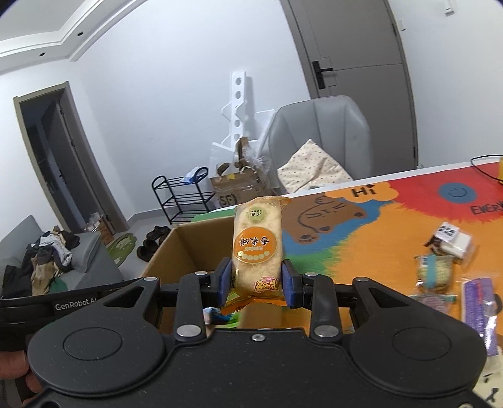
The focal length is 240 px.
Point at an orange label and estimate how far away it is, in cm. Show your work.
Location: (255, 244)
Opposite edges: (233, 245), (276, 245)
Size in the image = 276 - 233 = 43 px
Real size ≈ 2.6 cm
Depth = focal length · real size / size in the image = 240 · 2.6 / 43 = 14.5 cm
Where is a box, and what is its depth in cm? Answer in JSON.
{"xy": [194, 247], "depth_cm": 37.0}
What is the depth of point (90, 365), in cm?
3.4
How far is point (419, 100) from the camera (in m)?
1.367
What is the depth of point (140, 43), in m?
1.648
